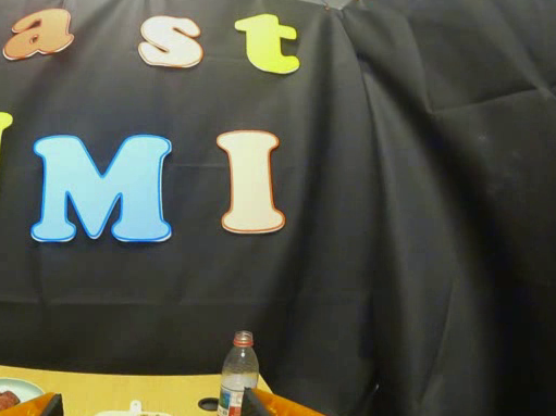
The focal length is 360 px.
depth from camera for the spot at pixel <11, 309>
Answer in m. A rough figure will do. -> 0.67 m
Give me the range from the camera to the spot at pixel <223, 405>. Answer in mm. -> 468 mm
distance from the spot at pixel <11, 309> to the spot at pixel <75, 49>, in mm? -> 909 mm
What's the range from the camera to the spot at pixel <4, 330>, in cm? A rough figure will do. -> 65 cm
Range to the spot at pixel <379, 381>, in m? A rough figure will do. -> 0.80 m
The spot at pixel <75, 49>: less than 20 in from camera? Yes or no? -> no
